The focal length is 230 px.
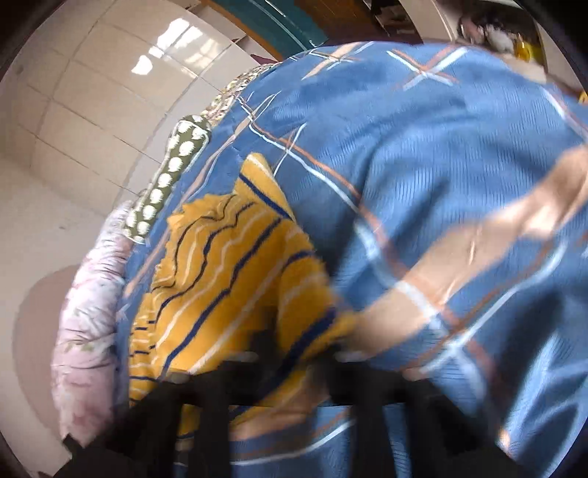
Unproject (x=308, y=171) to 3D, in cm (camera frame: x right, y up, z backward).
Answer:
(1.4, 6.1, -16.4)

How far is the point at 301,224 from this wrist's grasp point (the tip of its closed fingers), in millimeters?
58

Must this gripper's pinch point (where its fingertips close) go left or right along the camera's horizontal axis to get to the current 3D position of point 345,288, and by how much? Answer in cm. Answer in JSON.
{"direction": "right", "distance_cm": 2.7}

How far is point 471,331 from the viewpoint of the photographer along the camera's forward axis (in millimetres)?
66

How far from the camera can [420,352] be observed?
0.079 meters

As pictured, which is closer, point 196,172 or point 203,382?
point 203,382

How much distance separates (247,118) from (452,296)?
1.298 ft

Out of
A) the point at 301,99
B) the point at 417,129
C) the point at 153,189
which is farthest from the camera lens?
the point at 153,189

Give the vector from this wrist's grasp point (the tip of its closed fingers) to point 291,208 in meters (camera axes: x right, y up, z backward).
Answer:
(0.000, 0.067, -0.031)

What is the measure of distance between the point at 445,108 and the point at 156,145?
2225mm

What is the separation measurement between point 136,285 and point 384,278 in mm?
635

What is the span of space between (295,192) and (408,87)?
126 millimetres

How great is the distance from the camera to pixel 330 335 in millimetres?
91

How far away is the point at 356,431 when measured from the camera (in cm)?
4.6

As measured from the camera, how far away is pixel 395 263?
9.9cm

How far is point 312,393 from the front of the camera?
93 millimetres

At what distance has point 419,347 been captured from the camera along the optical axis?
3.14 inches

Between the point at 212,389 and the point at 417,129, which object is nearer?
the point at 212,389

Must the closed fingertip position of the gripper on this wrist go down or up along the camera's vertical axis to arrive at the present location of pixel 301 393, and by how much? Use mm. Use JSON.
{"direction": "down", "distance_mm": 31}

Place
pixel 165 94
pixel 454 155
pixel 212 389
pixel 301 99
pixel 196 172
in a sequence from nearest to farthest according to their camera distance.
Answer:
pixel 212 389
pixel 454 155
pixel 301 99
pixel 196 172
pixel 165 94

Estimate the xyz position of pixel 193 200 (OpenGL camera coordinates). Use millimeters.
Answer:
(-172, 93, -371)

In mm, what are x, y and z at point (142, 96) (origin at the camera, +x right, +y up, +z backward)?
(-1273, 1348, -1298)

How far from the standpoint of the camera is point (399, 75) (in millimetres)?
132

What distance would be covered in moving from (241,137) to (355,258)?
0.292 metres

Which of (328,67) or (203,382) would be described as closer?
(203,382)

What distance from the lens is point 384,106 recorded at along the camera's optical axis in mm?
132

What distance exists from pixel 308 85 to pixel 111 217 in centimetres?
129.1
